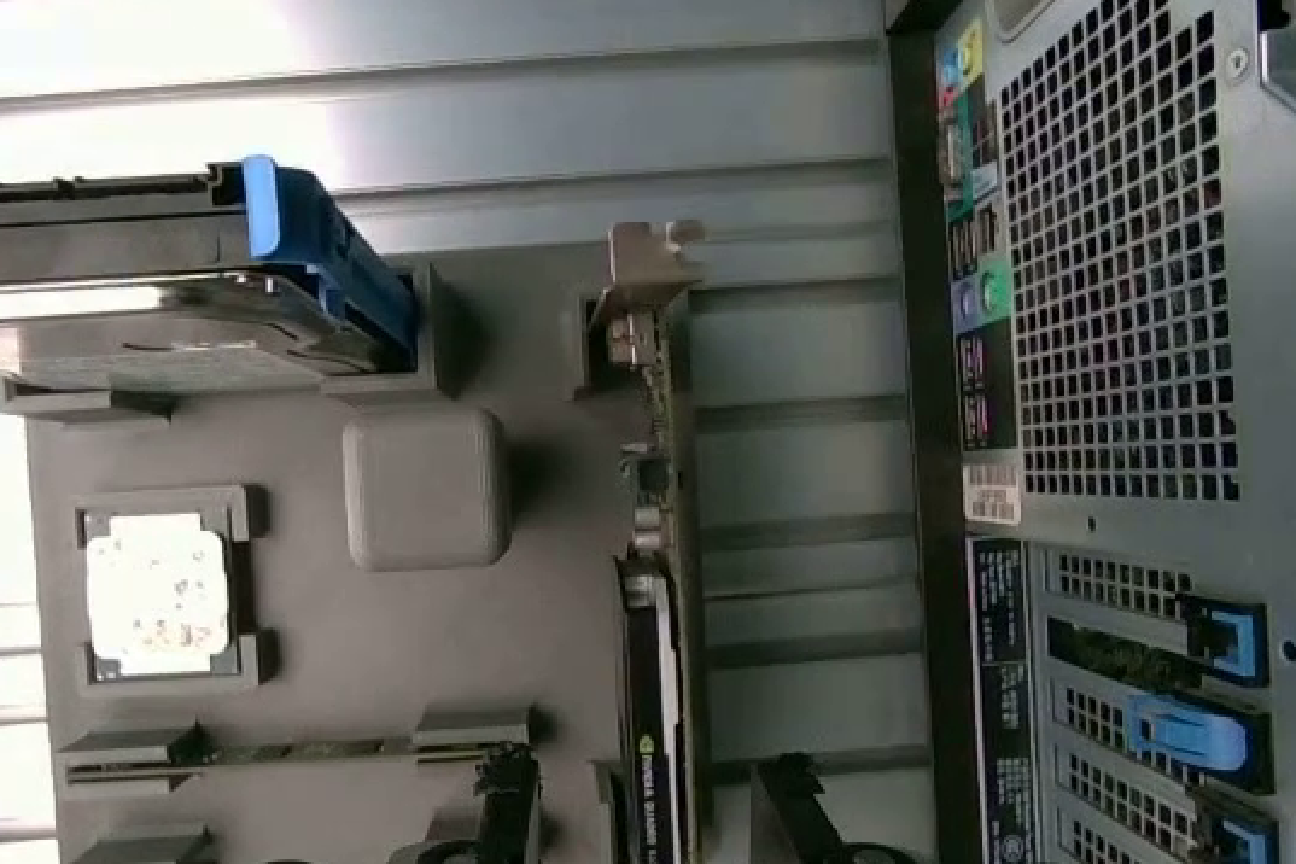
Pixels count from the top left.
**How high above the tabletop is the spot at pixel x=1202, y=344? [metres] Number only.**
0.132

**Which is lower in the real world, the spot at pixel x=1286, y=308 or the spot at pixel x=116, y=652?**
spot at pixel x=116, y=652

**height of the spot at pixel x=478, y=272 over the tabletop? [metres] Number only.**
0.000

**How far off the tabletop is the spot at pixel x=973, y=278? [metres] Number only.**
0.032

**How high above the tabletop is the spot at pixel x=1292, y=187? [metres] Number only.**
0.157

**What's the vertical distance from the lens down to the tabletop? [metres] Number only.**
0.316

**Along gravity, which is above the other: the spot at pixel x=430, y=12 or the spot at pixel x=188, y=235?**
spot at pixel x=188, y=235

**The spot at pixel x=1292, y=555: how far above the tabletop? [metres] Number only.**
0.152

